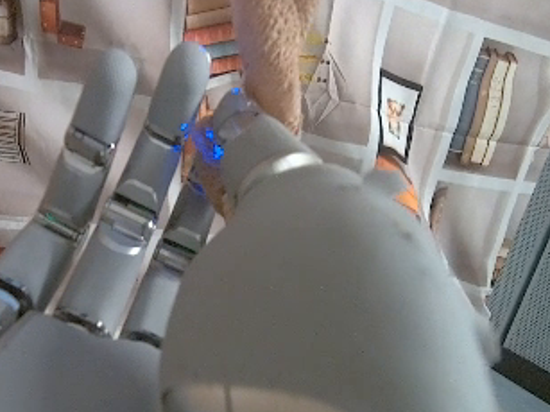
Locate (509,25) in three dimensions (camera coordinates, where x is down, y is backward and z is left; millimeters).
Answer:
(-240, -719, -329)

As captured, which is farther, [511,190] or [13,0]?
[511,190]

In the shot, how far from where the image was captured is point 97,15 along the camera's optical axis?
0.485 meters

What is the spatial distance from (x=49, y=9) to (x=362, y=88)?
426 mm

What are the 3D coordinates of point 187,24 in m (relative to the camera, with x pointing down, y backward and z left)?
(-0.225, -0.547, 0.122)

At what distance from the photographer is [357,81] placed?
1.998ft

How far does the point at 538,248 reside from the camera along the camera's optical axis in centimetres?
150.4

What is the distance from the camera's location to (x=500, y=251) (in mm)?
796

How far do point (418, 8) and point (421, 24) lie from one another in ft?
0.070

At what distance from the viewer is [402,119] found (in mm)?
682

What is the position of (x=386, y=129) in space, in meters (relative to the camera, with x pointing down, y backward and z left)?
(-0.098, -0.649, -0.151)

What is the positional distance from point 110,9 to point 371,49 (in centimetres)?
35.9

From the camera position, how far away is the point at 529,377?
1408 millimetres

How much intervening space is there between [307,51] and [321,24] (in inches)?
1.34

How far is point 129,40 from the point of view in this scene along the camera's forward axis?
50.4 centimetres

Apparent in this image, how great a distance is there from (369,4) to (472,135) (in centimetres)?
26.2

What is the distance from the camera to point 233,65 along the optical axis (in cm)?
57.7

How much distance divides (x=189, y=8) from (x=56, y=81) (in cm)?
19.7

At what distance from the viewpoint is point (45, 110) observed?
1.590ft
